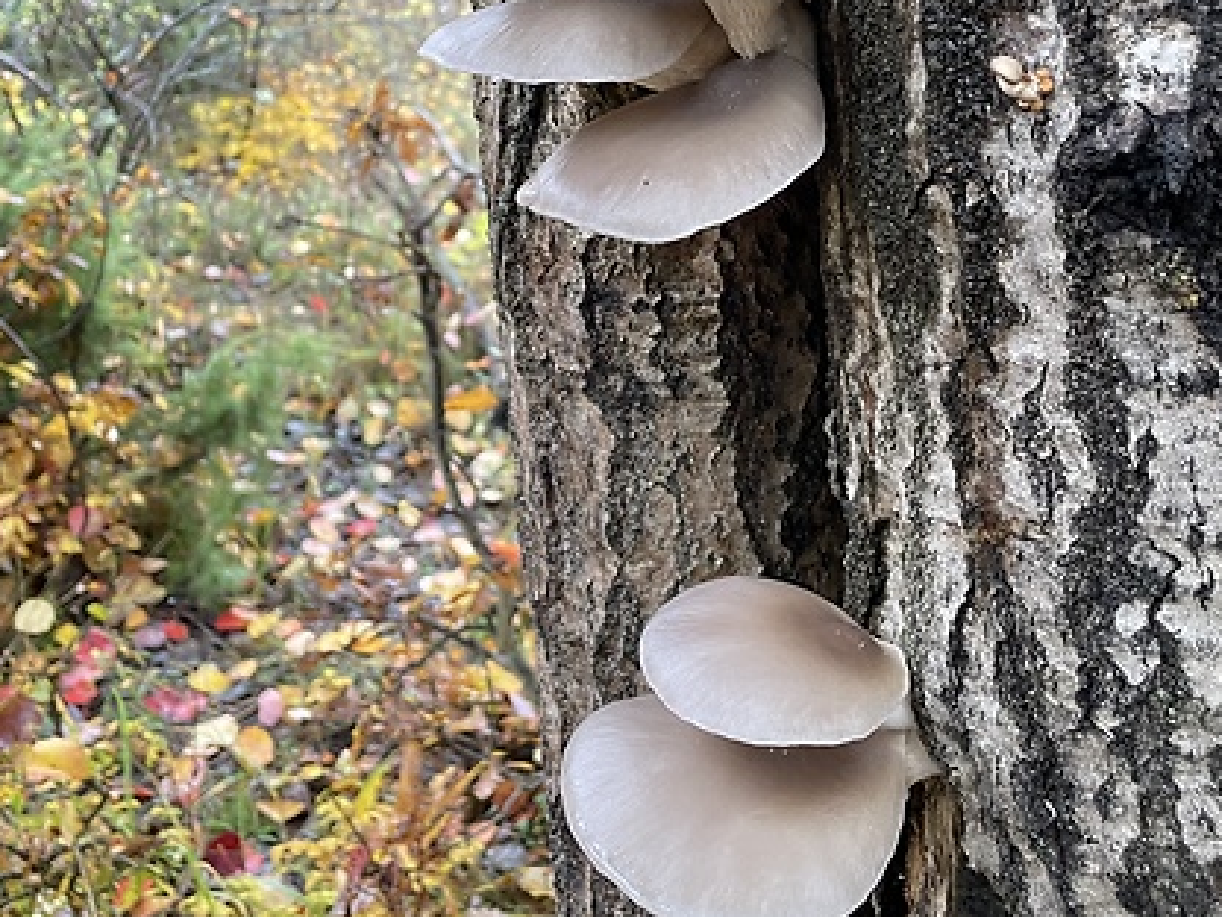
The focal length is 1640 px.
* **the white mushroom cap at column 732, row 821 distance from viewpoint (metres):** 0.444
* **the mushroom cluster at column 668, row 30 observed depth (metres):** 0.455
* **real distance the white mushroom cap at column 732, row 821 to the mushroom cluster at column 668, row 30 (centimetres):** 21.7
